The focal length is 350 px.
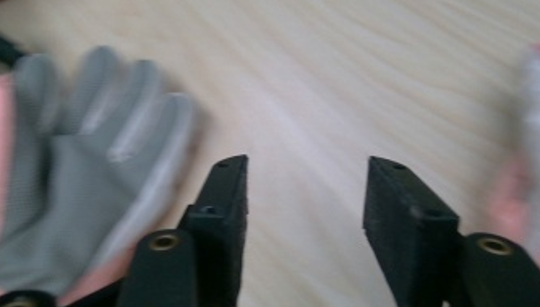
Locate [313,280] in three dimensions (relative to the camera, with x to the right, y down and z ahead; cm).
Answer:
(2.1, 6.2, 17.2)

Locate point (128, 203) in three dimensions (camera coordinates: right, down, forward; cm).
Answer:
(-7.1, 2.5, 17.6)

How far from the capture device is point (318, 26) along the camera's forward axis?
0.248m

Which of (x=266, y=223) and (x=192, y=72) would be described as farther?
(x=192, y=72)

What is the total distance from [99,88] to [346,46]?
6.21 inches

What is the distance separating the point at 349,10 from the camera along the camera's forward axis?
0.828 ft

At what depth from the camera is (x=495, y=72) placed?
0.215 metres

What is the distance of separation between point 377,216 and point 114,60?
0.187 meters

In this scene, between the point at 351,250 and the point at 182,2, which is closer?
the point at 351,250

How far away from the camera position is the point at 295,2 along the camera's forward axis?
0.261 meters

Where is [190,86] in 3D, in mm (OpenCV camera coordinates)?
(-53, -44, 235)

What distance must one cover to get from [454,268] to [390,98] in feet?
0.523

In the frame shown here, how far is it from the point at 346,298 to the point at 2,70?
286 millimetres

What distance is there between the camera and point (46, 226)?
0.533ft

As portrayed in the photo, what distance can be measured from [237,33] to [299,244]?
15.6 cm

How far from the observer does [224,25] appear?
258 mm

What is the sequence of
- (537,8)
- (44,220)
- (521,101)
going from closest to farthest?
(44,220)
(521,101)
(537,8)

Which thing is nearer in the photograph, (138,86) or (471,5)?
(138,86)

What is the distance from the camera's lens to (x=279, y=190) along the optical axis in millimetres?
195

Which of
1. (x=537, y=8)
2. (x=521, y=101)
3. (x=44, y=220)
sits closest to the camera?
(x=44, y=220)

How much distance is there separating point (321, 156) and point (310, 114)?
0.097 ft

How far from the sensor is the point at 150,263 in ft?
0.205

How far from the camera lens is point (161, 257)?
6.4 cm
